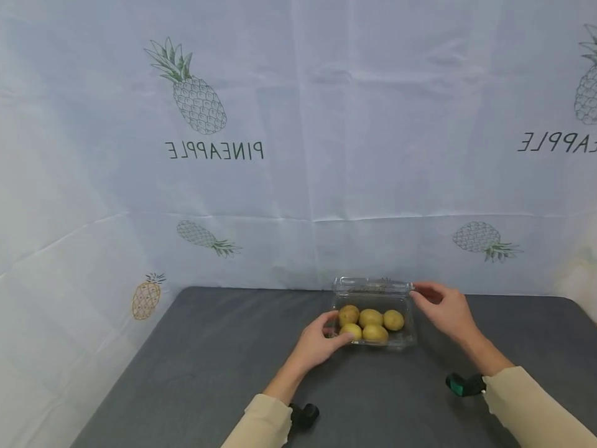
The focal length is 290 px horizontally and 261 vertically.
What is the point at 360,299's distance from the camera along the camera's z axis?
652mm

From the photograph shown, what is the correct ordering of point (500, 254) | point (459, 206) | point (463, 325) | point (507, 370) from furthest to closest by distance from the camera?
1. point (500, 254)
2. point (459, 206)
3. point (463, 325)
4. point (507, 370)

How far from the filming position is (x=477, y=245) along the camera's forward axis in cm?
60.0

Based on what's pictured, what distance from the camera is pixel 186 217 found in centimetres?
65.2

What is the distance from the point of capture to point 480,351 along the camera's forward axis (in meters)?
0.427

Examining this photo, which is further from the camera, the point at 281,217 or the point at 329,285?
the point at 329,285

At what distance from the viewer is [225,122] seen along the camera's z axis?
495mm

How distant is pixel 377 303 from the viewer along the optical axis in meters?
0.650

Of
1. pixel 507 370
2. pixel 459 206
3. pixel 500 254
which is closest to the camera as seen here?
pixel 507 370

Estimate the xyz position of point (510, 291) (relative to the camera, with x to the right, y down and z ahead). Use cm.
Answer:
(51.0, 18.0, 65.7)

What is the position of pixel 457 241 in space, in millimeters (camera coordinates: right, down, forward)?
(347, 44, 603)

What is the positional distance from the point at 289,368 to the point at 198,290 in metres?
0.413

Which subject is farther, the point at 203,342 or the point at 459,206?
the point at 203,342

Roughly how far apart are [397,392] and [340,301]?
0.217 metres

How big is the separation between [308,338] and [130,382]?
0.386 m

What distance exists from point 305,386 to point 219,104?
0.573 meters

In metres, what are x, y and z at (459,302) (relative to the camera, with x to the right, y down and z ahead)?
(0.280, 0.152, 0.481)

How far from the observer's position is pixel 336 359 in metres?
0.582

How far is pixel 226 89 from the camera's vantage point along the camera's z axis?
45.9 cm

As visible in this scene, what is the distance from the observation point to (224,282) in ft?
2.599

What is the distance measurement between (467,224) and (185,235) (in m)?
0.629

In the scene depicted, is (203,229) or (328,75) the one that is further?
(203,229)

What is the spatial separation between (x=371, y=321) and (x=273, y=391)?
0.861ft
